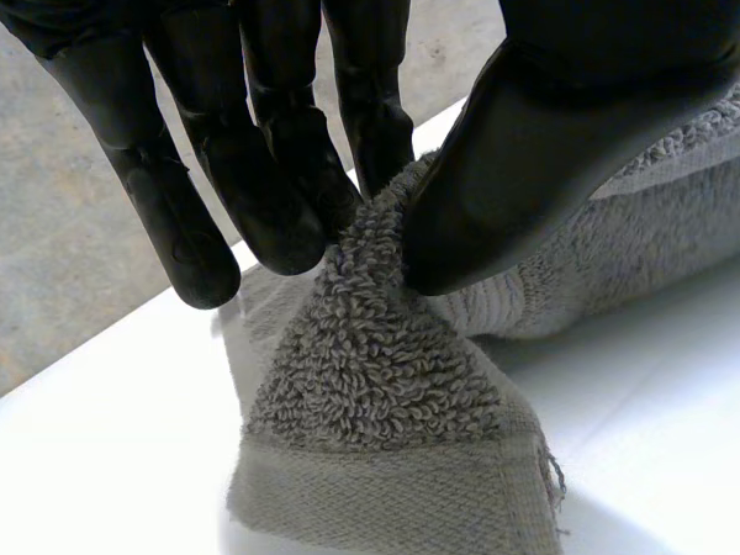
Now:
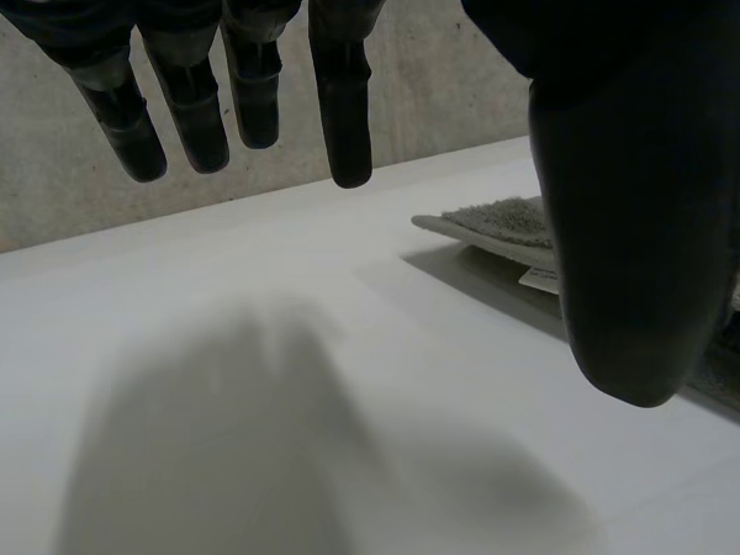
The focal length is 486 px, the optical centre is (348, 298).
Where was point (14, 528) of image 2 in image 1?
out of view
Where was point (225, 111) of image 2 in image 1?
hidden
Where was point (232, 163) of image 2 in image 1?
hidden
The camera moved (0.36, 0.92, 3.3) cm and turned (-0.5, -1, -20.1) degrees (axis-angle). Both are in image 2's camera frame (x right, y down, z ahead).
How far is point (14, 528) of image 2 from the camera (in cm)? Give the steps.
In image 1: out of view, so can't triangulate
Estimated depth ≈ 16.7 cm
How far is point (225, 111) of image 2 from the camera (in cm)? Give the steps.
In image 1: hidden, so can't triangulate
Estimated depth ≈ 55.3 cm
